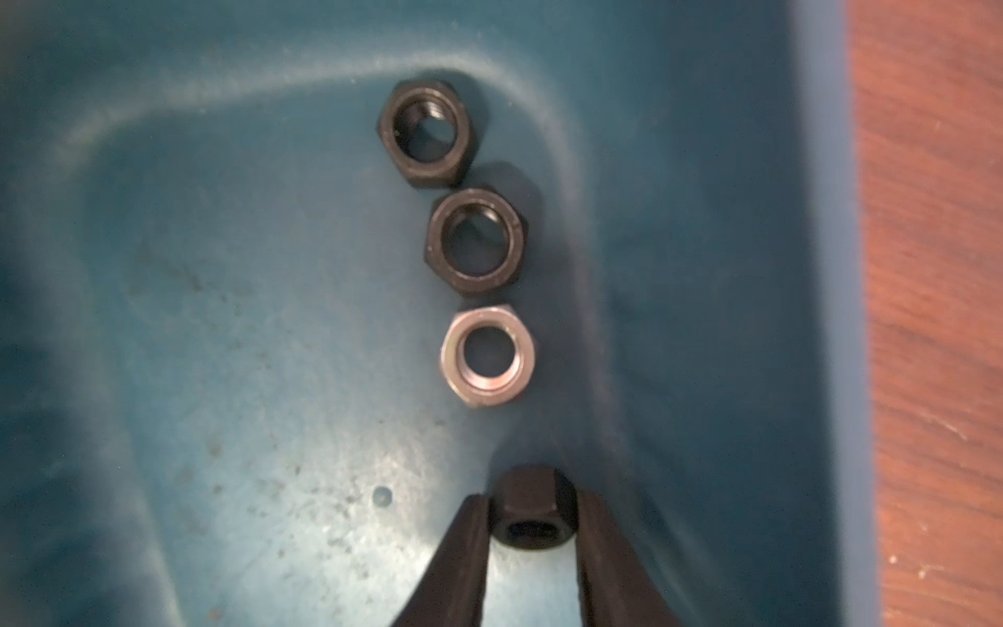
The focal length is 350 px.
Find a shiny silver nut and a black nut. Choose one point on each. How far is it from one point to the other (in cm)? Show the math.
Shiny silver nut: pixel (482, 390), depth ≈ 9.2 cm
Black nut: pixel (534, 499), depth ≈ 8.3 cm
Gap across the image ≈ 2.6 cm
Depth gap = 9.2 - 8.3 = 0.9 cm
Total distance = √(gap across the image² + depth gap²) = √(2.6² + 0.9²) = 2.8 cm
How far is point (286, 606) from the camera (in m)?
0.104
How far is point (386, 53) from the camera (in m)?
0.089
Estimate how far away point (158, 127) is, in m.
0.090
